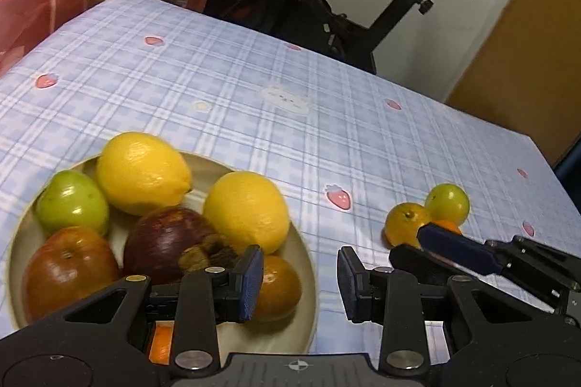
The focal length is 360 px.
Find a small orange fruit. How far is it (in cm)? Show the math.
Location: (280, 294)
Edges: (273, 321), (286, 260)
Size in pixels = √((286 - 273)² + (321 - 260)²) = 62 px
Real size ≈ 3.6 cm
Distance from the camera = focal length · real size / size in pixels = 360 · 3.6 / 62 = 20.9 cm
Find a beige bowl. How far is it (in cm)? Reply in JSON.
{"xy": [291, 335], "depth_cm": 19.8}
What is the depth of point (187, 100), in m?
0.346
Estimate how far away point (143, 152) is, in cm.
20.3
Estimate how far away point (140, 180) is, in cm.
19.9
